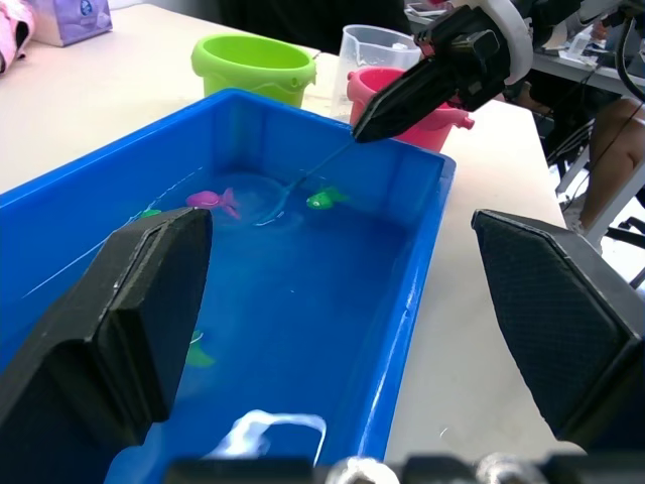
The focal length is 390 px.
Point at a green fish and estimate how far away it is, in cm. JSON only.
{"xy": [320, 201], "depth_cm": 32.3}
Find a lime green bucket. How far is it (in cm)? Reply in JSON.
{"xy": [276, 59], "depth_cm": 41.2}
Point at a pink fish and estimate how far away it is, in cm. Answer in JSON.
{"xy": [209, 201], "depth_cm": 30.8}
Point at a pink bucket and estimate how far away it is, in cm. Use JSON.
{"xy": [359, 95], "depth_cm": 33.2}
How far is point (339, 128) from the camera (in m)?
0.288
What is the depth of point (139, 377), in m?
0.062
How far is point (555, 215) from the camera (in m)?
0.418
